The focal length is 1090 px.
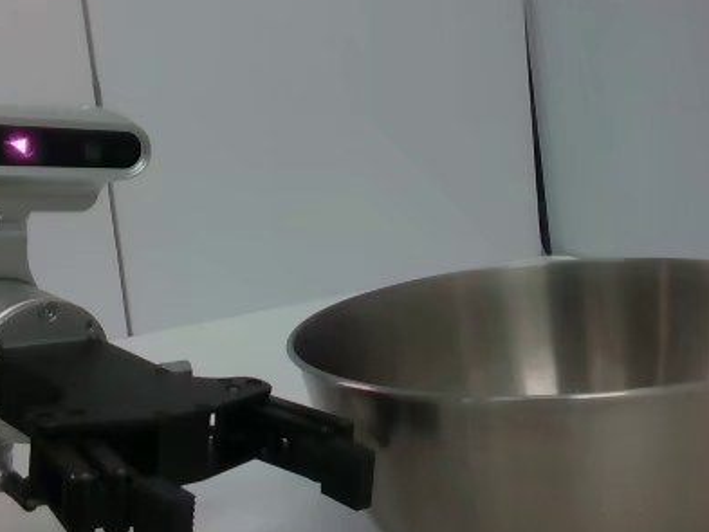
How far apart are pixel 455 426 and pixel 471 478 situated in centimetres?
2.0

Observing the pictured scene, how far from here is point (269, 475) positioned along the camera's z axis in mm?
559

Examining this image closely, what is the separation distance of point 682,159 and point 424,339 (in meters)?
0.433

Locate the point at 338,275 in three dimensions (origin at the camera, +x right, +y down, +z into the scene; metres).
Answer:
(-0.015, 0.008, 0.980)

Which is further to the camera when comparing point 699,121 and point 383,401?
point 699,121

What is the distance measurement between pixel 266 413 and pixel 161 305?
54.7 cm

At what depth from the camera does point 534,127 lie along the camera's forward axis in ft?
3.446

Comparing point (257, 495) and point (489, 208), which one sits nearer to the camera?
point (257, 495)

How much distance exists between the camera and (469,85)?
3.327ft

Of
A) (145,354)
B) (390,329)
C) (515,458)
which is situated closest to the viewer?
(515,458)

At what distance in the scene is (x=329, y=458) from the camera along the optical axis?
372mm

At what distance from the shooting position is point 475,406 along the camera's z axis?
0.363 metres

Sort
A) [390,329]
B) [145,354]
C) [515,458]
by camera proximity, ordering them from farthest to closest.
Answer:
[145,354]
[390,329]
[515,458]

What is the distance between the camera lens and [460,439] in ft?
1.214

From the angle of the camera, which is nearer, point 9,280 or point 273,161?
point 9,280

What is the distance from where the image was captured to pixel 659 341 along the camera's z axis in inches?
20.22

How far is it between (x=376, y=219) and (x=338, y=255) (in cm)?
4.9

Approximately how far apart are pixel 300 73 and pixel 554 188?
281 millimetres

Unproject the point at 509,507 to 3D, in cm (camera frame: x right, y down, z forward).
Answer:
(5.2, 8.1, 37.4)

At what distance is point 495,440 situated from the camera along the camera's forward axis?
36.4 cm

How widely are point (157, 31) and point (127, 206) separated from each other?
0.476 ft

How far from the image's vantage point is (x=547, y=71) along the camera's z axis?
1026mm

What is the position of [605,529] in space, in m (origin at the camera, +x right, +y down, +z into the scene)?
(0.083, 0.087, 0.369)
